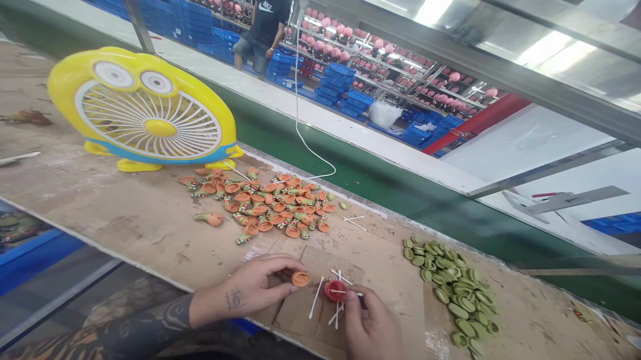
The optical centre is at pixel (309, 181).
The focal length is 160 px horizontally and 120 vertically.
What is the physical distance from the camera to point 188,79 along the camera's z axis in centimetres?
25.9

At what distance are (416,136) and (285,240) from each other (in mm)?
4006

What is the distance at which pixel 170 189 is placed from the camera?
0.358 m

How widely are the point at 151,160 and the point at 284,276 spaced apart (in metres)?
0.429

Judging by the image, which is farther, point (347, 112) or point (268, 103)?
point (347, 112)

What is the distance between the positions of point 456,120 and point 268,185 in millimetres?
4046

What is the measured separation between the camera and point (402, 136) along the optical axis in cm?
341.3

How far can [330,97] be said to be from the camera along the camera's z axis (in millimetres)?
3055

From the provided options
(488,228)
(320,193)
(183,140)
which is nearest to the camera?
(183,140)

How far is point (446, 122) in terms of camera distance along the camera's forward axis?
10.302ft

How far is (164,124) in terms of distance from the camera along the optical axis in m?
0.277

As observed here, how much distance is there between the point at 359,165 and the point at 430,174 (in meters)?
0.500

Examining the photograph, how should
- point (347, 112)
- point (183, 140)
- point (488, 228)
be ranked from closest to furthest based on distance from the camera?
1. point (183, 140)
2. point (488, 228)
3. point (347, 112)

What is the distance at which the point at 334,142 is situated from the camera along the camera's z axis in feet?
2.504

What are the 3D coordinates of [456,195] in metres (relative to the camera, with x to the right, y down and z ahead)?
(0.747, 0.096, 0.797)

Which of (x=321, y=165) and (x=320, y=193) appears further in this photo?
(x=321, y=165)

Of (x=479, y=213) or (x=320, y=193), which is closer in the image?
(x=320, y=193)

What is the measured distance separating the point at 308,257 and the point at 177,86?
0.469m

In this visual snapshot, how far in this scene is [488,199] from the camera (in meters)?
0.890

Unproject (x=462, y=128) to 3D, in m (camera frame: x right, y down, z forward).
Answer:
(1.458, -0.668, 1.499)

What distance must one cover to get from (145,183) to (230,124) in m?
0.266

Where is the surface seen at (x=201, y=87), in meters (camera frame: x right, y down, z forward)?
(-0.190, -0.216, 0.272)

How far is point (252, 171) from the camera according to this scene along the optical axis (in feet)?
1.430
